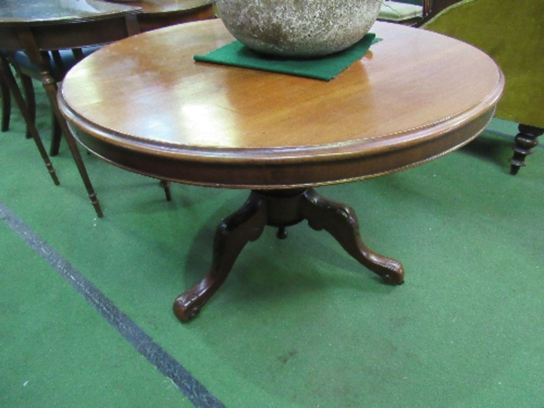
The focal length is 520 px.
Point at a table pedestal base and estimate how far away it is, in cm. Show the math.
Position in the image: (281, 217)
Opposite edges: (175, 301), (358, 222)
Span in pixels = sqrt((358 - 175)^2 + (301 - 222)^2) = 199 px
Physical span: about 62.3 cm
Distance = focal length * physical span / span in pixels = 520 * 62.3 / 199 = 162.8 cm
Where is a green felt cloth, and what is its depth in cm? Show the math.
Position in the image: (289, 65)
Opposite edges: (196, 59), (378, 39)
Span in pixels = sqrt((378 - 196)^2 + (59 - 39)^2) = 183 px
Physical span: about 45.8 cm
Distance = focal length * physical span / span in pixels = 520 * 45.8 / 183 = 130.1 cm
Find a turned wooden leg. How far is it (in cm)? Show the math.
Position in the image: (70, 140)
Opposite edges: (42, 71), (101, 217)
Span in pixels = sqrt((101 - 42)^2 + (217 - 71)^2) = 157 px
Physical span: about 58.6 cm
Distance = focal length * physical span / span in pixels = 520 * 58.6 / 157 = 194.1 cm
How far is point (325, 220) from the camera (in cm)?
168.1
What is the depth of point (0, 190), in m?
2.313
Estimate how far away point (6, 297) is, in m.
1.733
